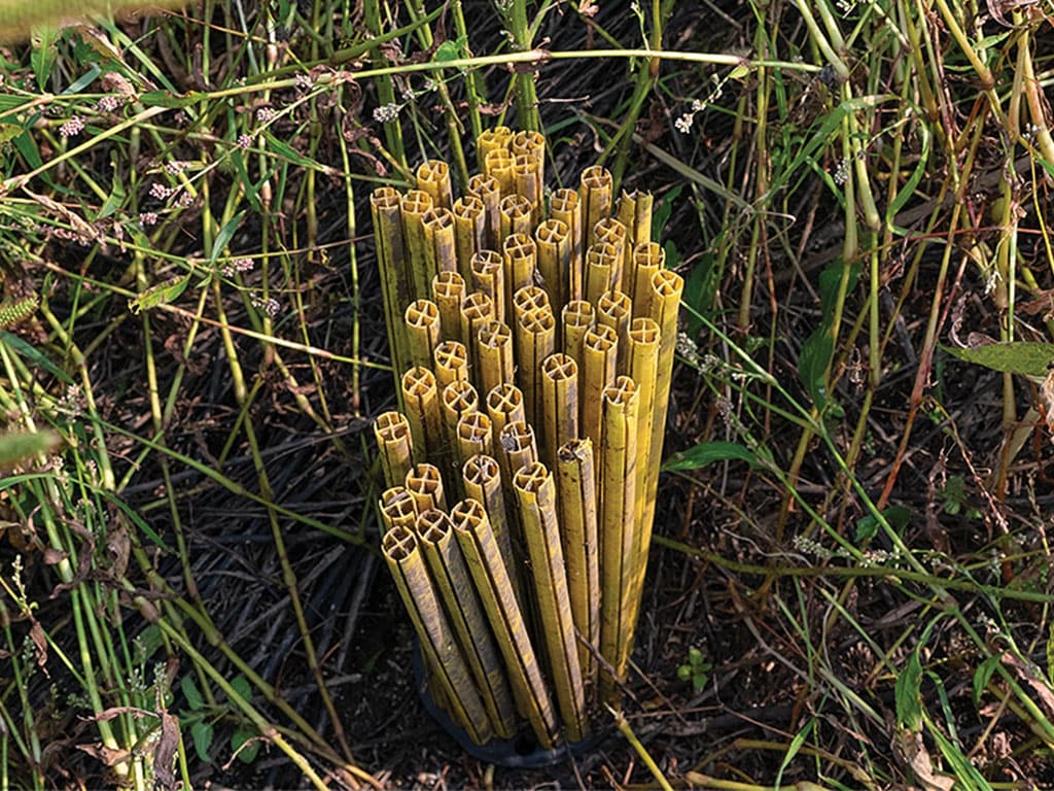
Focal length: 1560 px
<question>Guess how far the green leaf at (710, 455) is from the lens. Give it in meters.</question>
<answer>~1.004 m.</answer>
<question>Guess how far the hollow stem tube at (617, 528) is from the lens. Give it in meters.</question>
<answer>~0.990 m.</answer>
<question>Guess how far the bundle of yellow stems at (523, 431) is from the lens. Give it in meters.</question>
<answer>~0.893 m.</answer>
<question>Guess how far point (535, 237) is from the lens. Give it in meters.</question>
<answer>~0.959 m.</answer>
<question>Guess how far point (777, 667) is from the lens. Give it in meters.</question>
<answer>~1.120 m.</answer>
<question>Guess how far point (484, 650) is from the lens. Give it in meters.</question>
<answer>~0.994 m.</answer>
